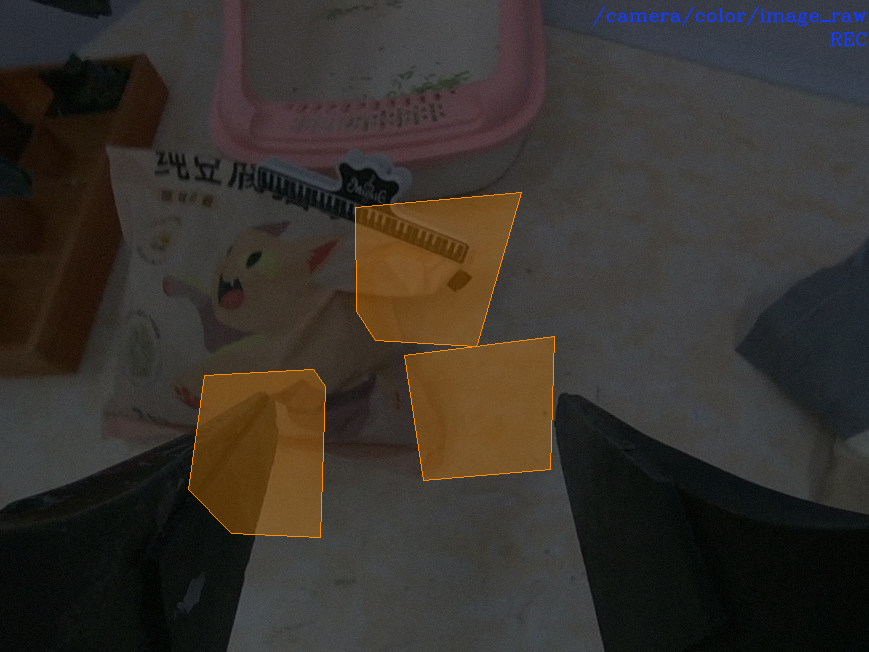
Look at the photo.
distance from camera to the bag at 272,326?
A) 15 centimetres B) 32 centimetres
B) 32 centimetres
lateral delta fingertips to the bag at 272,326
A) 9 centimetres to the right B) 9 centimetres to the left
B) 9 centimetres to the left
